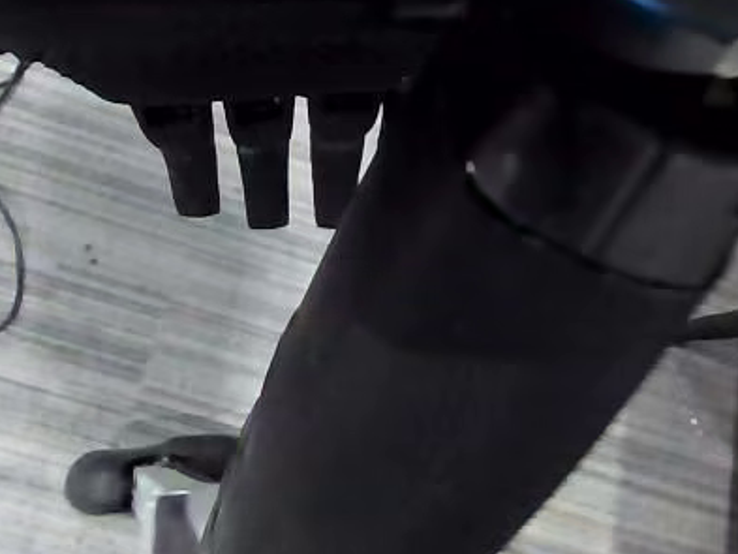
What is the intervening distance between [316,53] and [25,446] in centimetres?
61.9

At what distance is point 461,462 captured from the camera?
0.234ft

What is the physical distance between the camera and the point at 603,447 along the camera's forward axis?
0.741 metres

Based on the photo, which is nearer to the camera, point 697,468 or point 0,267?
point 0,267

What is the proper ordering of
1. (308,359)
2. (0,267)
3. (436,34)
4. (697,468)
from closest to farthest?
(436,34), (308,359), (0,267), (697,468)

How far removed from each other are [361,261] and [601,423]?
0.037 m

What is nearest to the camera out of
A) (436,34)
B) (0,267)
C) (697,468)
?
(436,34)

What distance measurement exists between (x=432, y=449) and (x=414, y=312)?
0.019 meters

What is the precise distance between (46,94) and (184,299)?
28.4 cm

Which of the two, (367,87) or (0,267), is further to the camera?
(0,267)

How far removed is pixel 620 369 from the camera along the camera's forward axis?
6.5cm

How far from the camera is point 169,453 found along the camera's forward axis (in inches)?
22.34

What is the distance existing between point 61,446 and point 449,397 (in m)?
0.605

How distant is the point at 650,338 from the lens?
6.3cm

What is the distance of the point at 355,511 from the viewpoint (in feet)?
0.269

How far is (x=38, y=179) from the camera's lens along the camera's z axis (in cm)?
58.4

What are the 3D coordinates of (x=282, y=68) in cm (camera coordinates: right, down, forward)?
(-1.1, -2.6, 6.8)

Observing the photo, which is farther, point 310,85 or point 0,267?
point 0,267

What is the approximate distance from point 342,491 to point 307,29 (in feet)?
0.198

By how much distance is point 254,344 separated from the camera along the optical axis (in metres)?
0.628

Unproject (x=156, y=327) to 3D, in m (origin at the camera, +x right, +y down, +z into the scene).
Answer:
(-0.230, 0.055, 0.600)

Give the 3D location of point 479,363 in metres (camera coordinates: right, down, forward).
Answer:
(0.012, 0.009, 0.063)

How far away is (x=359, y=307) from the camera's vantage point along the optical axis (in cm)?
6.9
